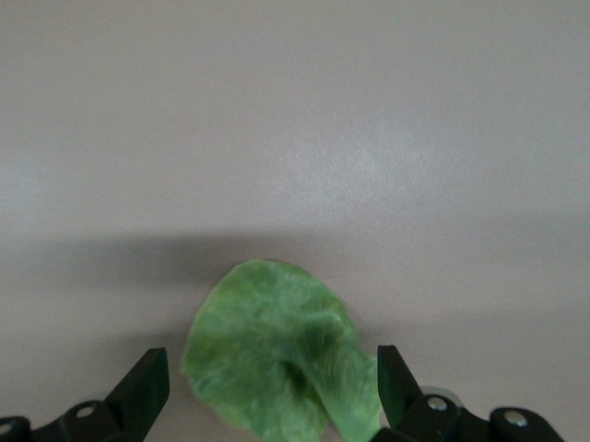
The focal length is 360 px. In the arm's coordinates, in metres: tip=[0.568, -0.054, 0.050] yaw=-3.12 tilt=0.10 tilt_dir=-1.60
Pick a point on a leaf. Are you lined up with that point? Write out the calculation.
Leaf: at (281, 367)
Going straight down, the gripper lands at: (277, 322)
Gap right in the image ≈ 0.001 m
Gap up in the image ≈ -0.029 m
Image right, in the arm's axes = (cos(yaw), sin(yaw)) = (cos(-3.12), sin(-3.12)) = (-1.000, -0.022)
Image up, in the arm's axes = (-sin(yaw), cos(yaw)) = (0.022, -1.000)
Move = gap right * image right + gap up * image up = 0.001 * (-1.000, -0.022) + (-0.029) * (0.022, -1.000) = (-0.002, 0.029) m
New position = tip + move = (0.568, -0.054) + (-0.002, 0.029) = (0.566, -0.025) m
Length of the move = sqrt((-0.002)^2 + 0.029^2) = 0.029 m
Lined up (within 0.02 m)? 0.029 >= 0.02, so no
